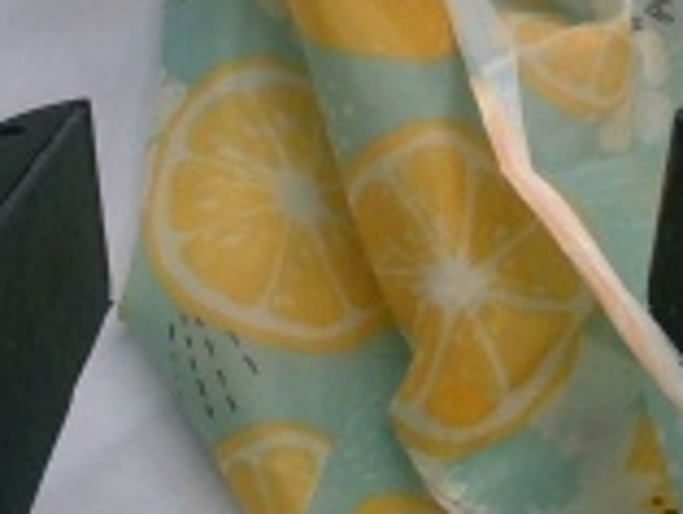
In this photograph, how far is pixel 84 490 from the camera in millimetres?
146

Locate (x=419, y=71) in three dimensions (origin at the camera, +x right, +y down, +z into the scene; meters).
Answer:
(0.012, -0.028, 0.143)

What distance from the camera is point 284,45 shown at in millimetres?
163

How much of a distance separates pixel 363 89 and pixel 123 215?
52 millimetres

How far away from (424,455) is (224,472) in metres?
0.030

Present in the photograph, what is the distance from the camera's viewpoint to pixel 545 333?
139 mm

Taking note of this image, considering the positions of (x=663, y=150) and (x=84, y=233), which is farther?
(x=663, y=150)

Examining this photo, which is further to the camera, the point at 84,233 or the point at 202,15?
the point at 202,15

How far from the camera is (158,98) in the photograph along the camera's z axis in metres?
0.171

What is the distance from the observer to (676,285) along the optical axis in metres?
0.103

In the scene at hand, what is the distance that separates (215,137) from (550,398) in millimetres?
69

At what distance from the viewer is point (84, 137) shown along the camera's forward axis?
0.330 feet

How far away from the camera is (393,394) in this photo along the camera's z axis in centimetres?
15.0

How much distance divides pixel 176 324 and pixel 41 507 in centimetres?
3.4

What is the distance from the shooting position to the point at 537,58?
14.3 cm

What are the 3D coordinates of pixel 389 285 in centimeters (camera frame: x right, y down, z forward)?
(0.7, 0.4, 14.5)

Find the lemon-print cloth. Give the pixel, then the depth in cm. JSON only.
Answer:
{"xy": [441, 215], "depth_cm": 14.0}

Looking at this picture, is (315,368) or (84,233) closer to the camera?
(84,233)
